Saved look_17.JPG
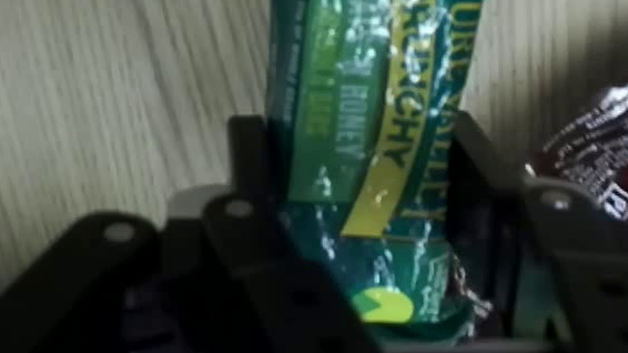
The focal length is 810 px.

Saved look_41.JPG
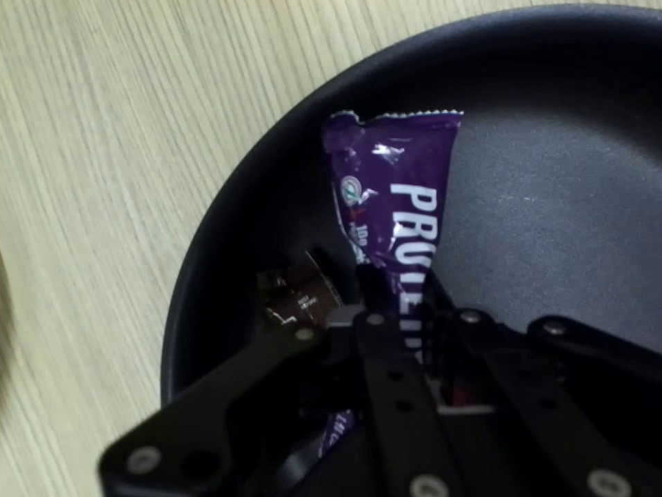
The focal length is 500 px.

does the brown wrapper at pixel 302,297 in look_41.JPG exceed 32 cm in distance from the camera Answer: no
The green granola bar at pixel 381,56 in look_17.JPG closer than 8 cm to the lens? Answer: no
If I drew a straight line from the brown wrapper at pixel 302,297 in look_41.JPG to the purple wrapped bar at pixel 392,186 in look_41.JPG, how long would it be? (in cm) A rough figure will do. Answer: 9 cm
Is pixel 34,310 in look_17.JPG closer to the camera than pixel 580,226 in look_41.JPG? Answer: yes
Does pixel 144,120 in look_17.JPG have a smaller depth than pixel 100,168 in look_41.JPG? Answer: yes
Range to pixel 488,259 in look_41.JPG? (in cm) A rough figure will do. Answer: 23 cm
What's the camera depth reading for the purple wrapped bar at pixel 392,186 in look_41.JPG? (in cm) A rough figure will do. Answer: 14 cm
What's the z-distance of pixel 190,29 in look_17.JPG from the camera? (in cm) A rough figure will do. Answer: 20 cm
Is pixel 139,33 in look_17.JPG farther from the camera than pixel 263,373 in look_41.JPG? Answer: yes
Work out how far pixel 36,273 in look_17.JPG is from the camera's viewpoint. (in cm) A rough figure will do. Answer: 11 cm
